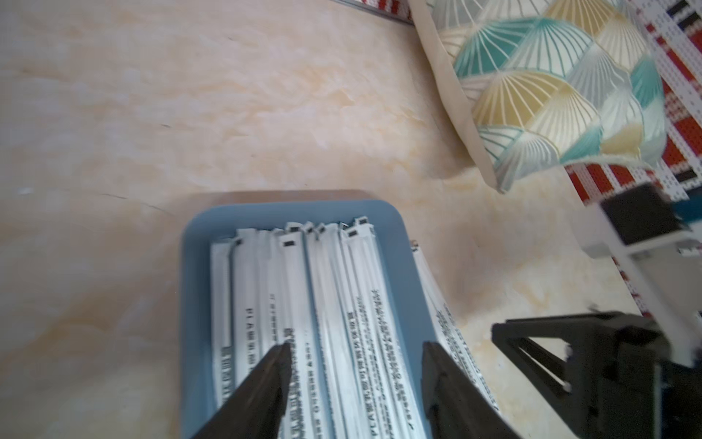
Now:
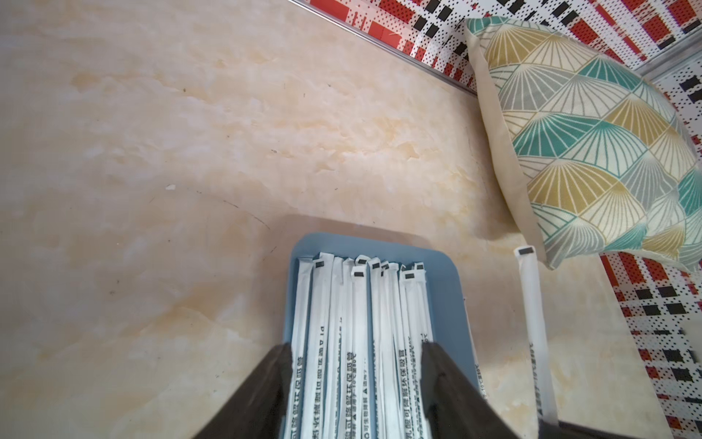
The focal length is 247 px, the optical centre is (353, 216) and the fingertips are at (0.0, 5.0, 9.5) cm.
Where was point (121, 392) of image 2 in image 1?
out of view
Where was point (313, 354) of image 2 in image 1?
[242, 340]
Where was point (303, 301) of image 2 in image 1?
[222, 286]
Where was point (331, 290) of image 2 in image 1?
[256, 267]
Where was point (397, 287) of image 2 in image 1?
[339, 248]
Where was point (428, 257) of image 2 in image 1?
[370, 210]
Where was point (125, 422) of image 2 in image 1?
out of view
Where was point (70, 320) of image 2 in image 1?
out of view
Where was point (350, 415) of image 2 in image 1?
[294, 392]
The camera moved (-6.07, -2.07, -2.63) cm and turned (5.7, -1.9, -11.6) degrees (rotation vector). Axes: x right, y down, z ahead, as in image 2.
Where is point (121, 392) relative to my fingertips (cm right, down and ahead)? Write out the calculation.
In image 1: out of view, so can't triangulate
Estimated depth ≈ 15.2 cm
Right of the camera ≈ -14.4 cm
Down from the camera ≈ 10.2 cm
From the fingertips = (right, down, depth) - fingertips = (-14.4, 10.2, 15.2) - (0.0, 5.0, 9.5) = (-14.4, 5.2, 5.7) cm
Would the fingertips close on that exact spot? no
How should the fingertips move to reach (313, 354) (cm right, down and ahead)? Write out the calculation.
In image 1: (242, 340)
Lens distortion: small
Corrected for the turn = (242, 340) rotated by (-5.7, 1.9, 11.6) degrees = (220, 344)
Parallax in x = 220 - 313 = -93 px
Pixels from centre = 220 - 353 = -133 px
Depth = (focal length * move right - pixels from centre * move ahead) / parallax = (247 * (-6.07) - (-133) * (-2.63)) / (-93) = (-1499.29 - 349.79) / (-93) = -1849.08 / (-93) = 19.9 cm
Right of the camera ≈ -3.2 cm
Down from the camera ≈ 10.4 cm
From the fingertips = (right, down, depth) - fingertips = (-3.2, 10.4, 19.9) - (0.0, 5.0, 9.5) = (-3.2, 5.4, 10.4) cm
Would the fingertips close on that exact spot? no
